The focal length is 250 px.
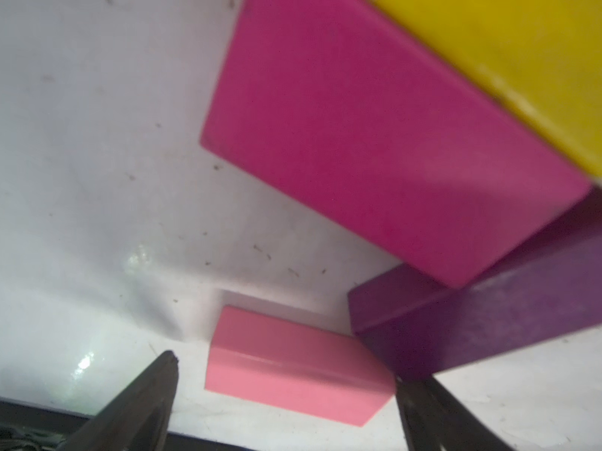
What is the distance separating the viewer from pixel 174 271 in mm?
80

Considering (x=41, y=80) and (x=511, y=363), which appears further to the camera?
(x=511, y=363)

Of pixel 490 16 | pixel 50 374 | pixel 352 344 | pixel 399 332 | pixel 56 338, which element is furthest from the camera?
pixel 50 374

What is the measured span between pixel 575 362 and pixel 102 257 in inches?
6.35

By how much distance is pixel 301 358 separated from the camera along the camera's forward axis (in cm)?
7.9

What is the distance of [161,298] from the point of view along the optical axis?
8.8 centimetres

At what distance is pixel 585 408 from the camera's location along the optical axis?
0.352 feet

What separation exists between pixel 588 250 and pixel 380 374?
60 mm

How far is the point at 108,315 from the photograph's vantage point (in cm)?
9.7

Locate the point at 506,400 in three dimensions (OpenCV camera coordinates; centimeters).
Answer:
(8.3, 6.7, 10.8)

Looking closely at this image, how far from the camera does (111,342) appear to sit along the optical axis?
10.7 cm

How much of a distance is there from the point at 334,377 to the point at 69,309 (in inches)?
4.11

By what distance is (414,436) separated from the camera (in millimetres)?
86

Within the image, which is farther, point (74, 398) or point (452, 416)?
point (74, 398)

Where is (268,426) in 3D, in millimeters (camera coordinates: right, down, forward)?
(-19, 105, 142)

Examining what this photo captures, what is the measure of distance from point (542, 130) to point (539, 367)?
95 mm

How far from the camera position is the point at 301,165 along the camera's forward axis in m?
0.043

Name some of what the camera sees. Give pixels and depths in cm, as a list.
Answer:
- magenta block (381, 149): 4.1 cm
- light pink block (295, 363): 7.8 cm
- purple block (518, 312): 5.9 cm
- yellow block (538, 67): 3.4 cm
